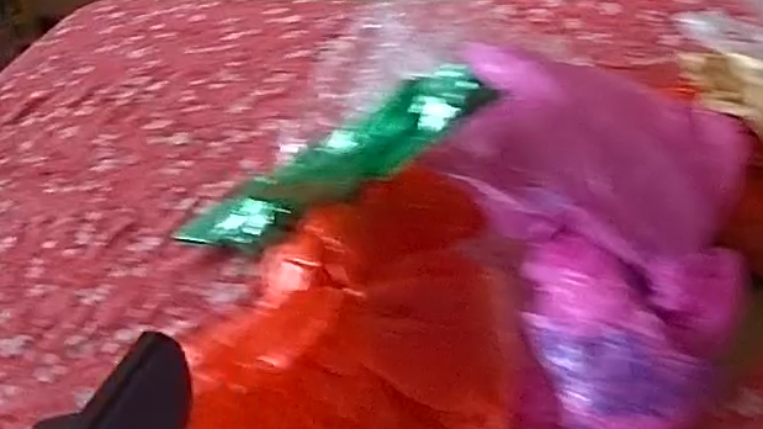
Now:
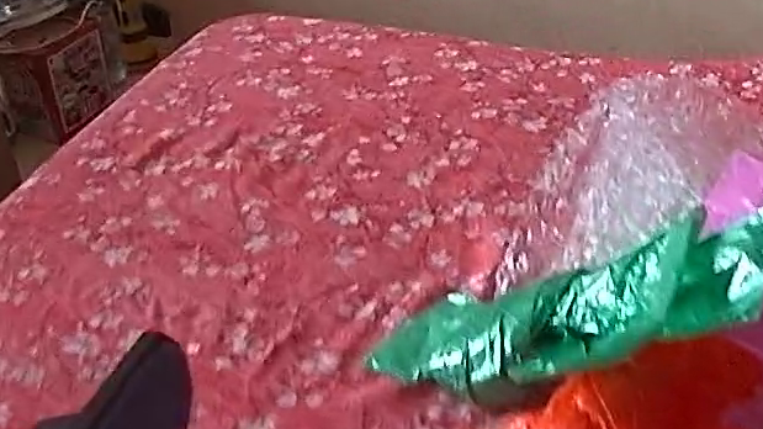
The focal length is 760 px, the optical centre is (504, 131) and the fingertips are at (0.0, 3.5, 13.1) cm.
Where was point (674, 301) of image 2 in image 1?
[384, 143]
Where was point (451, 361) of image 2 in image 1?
[236, 223]
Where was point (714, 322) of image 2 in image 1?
[411, 153]
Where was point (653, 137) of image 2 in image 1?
[421, 47]
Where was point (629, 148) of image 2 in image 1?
[395, 55]
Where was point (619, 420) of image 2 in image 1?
[341, 238]
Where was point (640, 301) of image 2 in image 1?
[359, 146]
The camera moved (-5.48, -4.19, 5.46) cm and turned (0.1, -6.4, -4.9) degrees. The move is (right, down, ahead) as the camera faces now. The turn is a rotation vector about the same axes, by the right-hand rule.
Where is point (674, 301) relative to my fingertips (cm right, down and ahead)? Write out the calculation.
Same point in image 1: (384, 143)
Lens distortion: small
Corrected for the turn = (384, 143) rotated by (-0.1, 6.4, 4.9) degrees = (469, 138)
Shift in x = 469 - 674 = -205 px
Pixels from centre = 469 - 504 = -35 px
Depth = (focal length * move right - pixels from centre * move ahead) / shift = (760 * (-5.48) - (-35) * 5.46) / (-205) = (-4164.8 - (-191.1)) / (-205) = -3973.7 / (-205) = 19.4 cm
Right of the camera: about 4.5 cm
Down from the camera: about 4.5 cm
Offset = (right, down, depth) - fingertips = (4.5, 4.5, 19.4) - (0.0, 3.5, 13.1) = (4.5, 1.0, 6.3) cm
Between the fingers? no
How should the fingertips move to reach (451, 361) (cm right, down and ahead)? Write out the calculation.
Same point in image 1: (236, 223)
Lens distortion: small
Corrected for the turn = (236, 223) rotated by (-0.1, 6.4, 4.9) degrees = (321, 202)
Shift in y = 202 - 361 = -159 px
Pixels from centre = 202 - 131 = 71 px
Depth = (focal length * move down - pixels from centre * move ahead) / shift = (760 * (-4.19) - 71 * 5.46) / (-159) = (-3184.4 - 387.66) / (-159) = -3572.06 / (-159) = 22.5 cm
Right of the camera: about -1.6 cm
Down from the camera: about 7.1 cm
Offset = (right, down, depth) - fingertips = (-1.6, 7.1, 22.5) - (0.0, 3.5, 13.1) = (-1.6, 3.6, 9.4) cm
Between the fingers? no
